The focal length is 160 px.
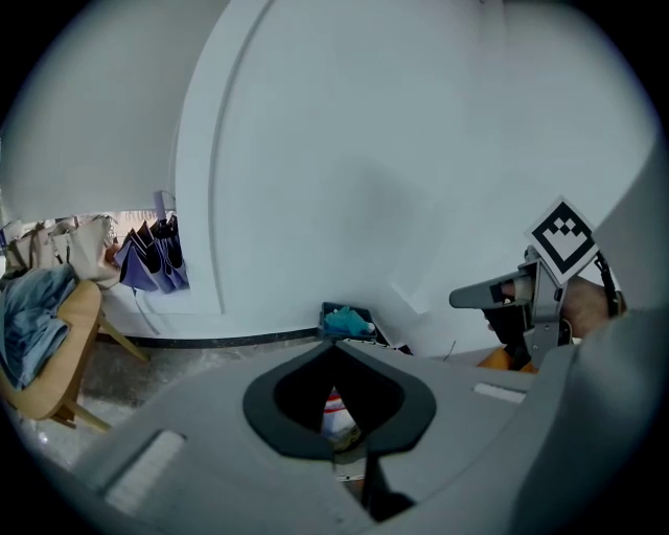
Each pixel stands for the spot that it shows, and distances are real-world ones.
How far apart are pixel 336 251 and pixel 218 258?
1.381 feet

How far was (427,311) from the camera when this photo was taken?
2.576ft

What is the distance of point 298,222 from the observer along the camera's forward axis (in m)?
0.494

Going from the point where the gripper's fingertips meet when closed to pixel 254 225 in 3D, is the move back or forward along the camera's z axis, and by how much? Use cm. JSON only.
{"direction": "forward", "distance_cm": 33.2}

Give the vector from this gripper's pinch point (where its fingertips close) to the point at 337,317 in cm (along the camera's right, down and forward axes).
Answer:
(0.8, 18.4, 58.6)

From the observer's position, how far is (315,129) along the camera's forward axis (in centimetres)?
35.0

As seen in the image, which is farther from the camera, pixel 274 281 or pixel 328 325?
pixel 328 325

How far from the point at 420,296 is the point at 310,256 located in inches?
26.26

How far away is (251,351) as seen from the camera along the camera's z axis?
67.3 cm

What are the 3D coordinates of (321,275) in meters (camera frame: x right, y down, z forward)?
(-0.051, 0.044, 0.662)

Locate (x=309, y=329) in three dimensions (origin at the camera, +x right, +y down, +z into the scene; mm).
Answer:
(-131, 359, 834)

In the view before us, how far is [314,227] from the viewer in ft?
1.726

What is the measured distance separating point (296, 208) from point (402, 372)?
48.6 cm

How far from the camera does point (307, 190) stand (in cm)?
44.7

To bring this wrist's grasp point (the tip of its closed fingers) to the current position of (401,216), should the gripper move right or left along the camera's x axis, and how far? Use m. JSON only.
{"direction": "right", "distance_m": 0.295}

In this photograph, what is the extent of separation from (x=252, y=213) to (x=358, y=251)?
0.430m

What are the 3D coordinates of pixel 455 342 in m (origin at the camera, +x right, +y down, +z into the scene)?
(0.614, 0.391, 0.634)

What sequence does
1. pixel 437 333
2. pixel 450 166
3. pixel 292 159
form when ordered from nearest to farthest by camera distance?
pixel 292 159 < pixel 450 166 < pixel 437 333

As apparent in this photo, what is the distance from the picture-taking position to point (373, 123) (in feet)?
1.262

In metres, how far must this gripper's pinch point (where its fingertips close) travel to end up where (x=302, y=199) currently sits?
0.443

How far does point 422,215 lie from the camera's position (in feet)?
2.300

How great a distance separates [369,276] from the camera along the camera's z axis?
2.604 ft

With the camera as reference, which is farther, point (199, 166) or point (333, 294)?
point (333, 294)

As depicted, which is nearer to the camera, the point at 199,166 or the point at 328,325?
the point at 199,166

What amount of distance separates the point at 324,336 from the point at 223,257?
0.506m

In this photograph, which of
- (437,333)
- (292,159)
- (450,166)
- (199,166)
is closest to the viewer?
(199,166)

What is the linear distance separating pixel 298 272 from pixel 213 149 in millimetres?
477
